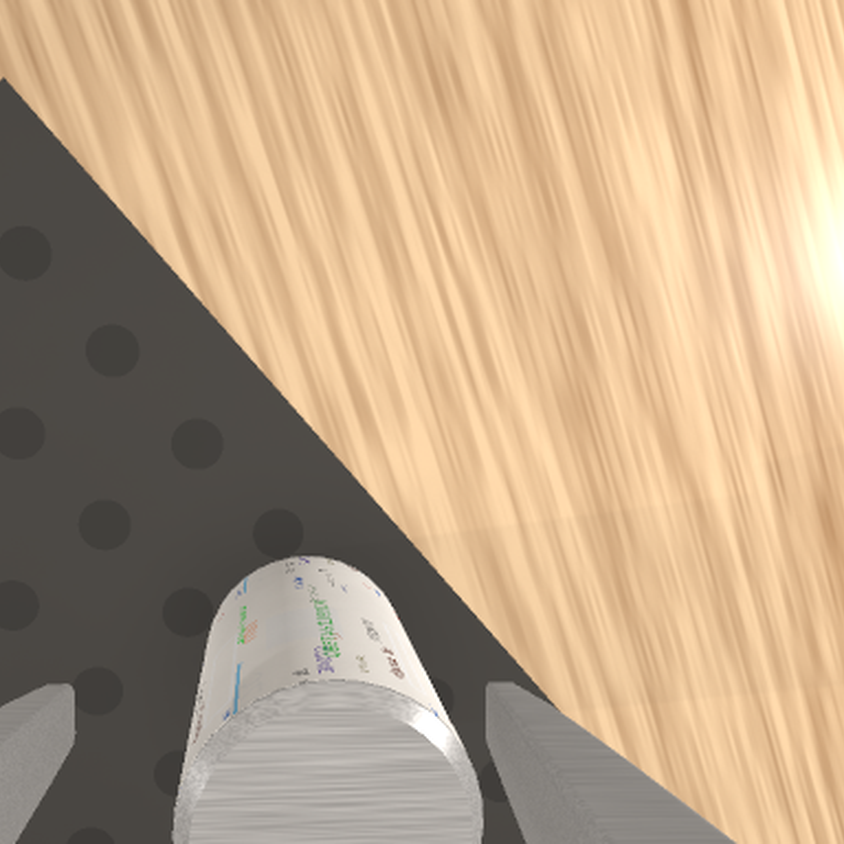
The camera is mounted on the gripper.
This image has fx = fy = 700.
**Robot, how far up or down in your own frame do you need to shift to line up with point <300, 629>? Tell me briefly.**
0.2 inches up in the wrist view.

**Distance of the can at <319, 722> from the lens? Tell me briefly.**
Approximately 6.3 inches.

**is the gripper right of point <546, 572>**
no

